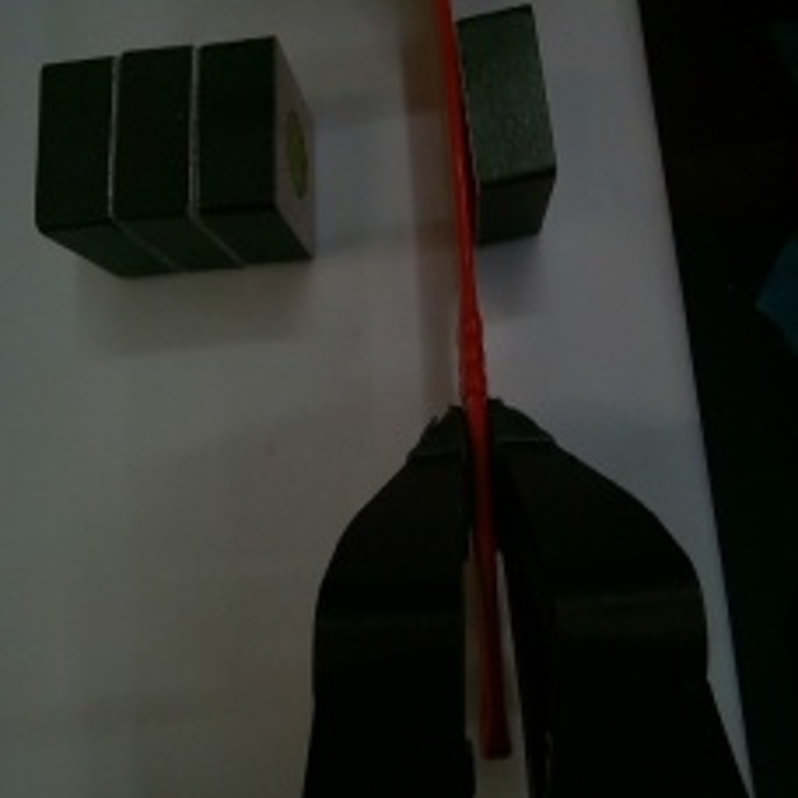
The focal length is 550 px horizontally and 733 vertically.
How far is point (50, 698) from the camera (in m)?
0.172
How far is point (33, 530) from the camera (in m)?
0.179
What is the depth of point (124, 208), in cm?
14.5
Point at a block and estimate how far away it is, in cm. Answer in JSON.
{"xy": [509, 117], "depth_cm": 14.5}
